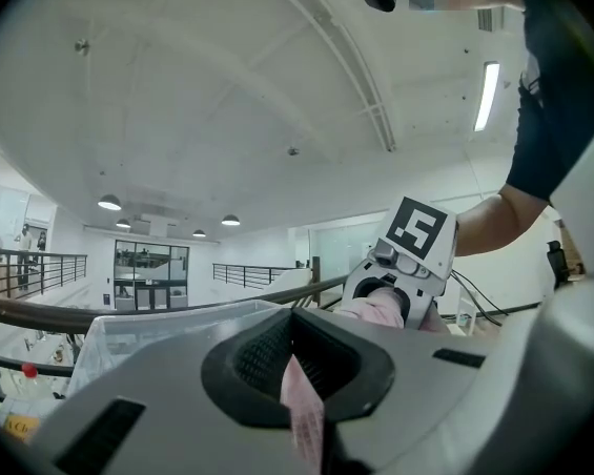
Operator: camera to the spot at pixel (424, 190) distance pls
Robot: About 2.54 m.
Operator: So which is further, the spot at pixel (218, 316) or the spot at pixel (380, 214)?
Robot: The spot at pixel (380, 214) is deeper.
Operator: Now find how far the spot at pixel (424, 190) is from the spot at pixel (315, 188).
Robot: I'd say 2.45 m.
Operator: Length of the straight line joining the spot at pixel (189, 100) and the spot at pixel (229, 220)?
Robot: I'd say 3.01 m.
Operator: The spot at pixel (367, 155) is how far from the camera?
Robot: Somewhere near 3.20 m.
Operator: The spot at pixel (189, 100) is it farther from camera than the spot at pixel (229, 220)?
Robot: no
